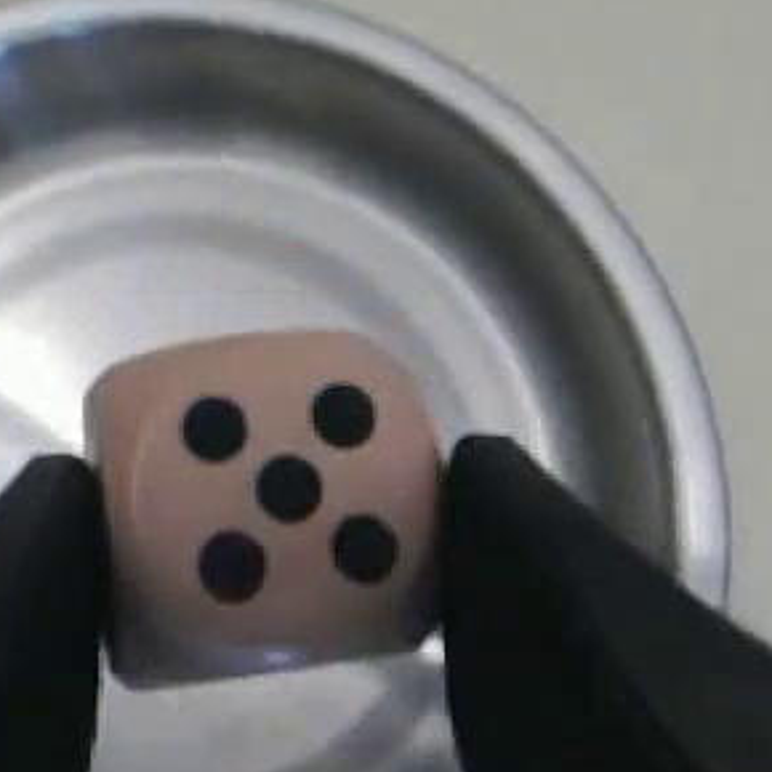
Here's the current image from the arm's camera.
| the die est. width | 29 mm |
| the die range from camera | 114 mm |
